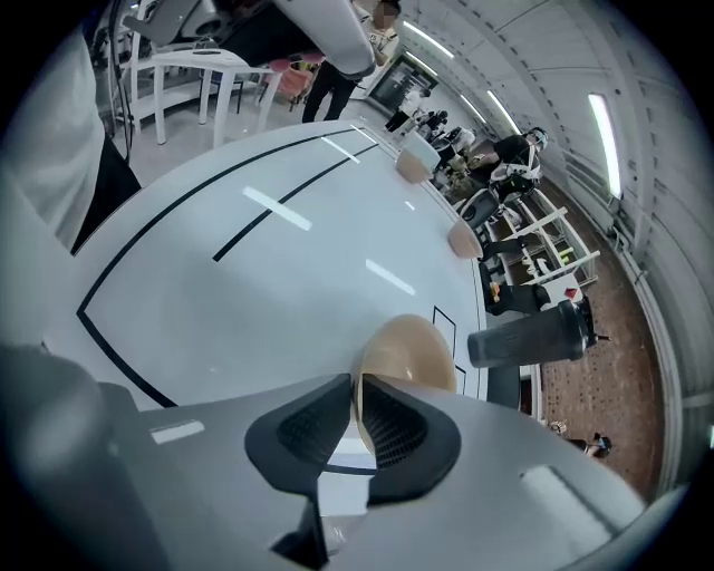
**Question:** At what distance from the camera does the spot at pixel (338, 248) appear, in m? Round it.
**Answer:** ~0.18 m.

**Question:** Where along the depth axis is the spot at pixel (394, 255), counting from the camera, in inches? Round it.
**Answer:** ~9 in.

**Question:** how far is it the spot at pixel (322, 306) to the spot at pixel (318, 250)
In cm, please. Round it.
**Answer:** ~6 cm.

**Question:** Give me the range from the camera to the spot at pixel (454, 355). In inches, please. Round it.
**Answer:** ~9 in.

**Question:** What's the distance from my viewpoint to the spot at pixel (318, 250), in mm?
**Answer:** ~169 mm.

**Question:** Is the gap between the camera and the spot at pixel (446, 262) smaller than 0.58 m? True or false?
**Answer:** True.

